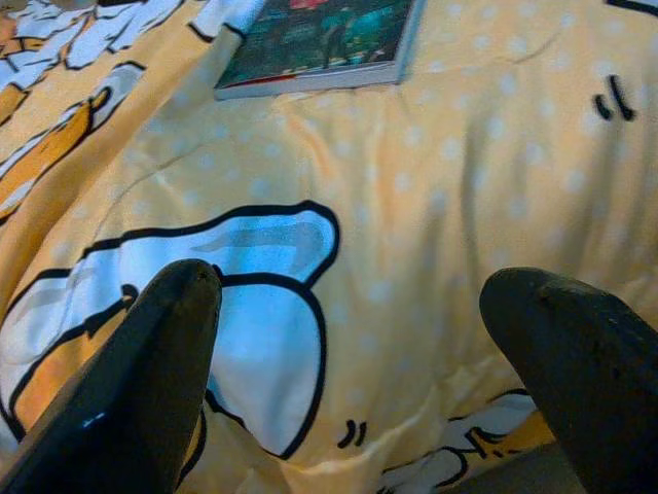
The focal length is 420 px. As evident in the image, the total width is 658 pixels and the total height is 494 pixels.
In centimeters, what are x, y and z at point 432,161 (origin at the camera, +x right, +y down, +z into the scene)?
(5.8, -4.5, 22.6)

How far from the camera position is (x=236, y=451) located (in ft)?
0.818

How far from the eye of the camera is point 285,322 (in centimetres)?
22.4

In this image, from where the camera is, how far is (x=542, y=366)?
8.1 cm

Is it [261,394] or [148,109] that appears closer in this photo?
[261,394]

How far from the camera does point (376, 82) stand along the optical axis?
0.258 metres

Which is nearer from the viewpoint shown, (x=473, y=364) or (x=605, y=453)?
(x=605, y=453)

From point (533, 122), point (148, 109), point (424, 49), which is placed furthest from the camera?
point (148, 109)

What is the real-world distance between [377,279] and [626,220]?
142 mm

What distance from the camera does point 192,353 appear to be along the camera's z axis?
0.266 ft

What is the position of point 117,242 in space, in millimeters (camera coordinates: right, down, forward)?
(-125, -1, 249)

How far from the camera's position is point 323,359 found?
0.222 m

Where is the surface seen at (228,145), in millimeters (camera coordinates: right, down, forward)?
(-63, -64, 270)

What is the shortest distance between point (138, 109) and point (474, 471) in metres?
0.430

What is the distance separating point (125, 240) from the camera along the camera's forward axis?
24.7 centimetres

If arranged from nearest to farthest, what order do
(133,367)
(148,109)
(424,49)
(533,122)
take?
(133,367) → (533,122) → (424,49) → (148,109)

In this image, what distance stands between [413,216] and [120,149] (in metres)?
0.233

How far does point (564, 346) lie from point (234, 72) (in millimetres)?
301

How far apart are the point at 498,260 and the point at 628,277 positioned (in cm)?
9.4

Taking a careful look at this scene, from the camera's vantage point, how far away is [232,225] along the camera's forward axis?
0.791 ft

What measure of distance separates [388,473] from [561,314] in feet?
0.754

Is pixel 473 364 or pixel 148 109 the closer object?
pixel 473 364

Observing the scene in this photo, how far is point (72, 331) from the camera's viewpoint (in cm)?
24.0
